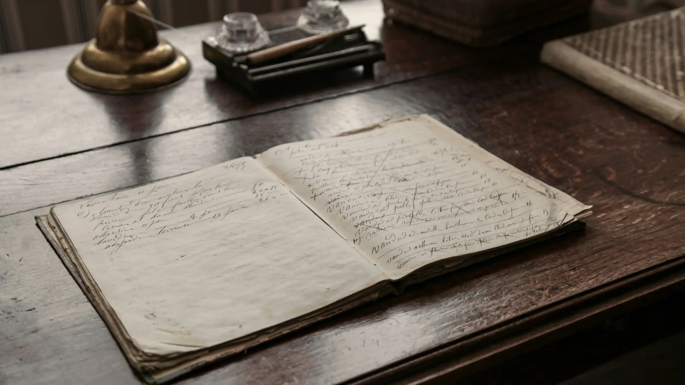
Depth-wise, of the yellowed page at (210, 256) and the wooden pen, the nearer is the yellowed page.
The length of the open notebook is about 37 centimetres.
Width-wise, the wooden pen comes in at 1 centimetre.
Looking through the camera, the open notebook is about 79 centimetres away.
